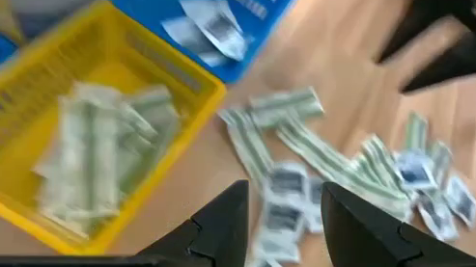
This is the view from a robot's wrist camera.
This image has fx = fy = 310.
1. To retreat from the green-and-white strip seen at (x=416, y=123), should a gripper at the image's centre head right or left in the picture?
left
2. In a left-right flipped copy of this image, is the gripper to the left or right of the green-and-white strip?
right
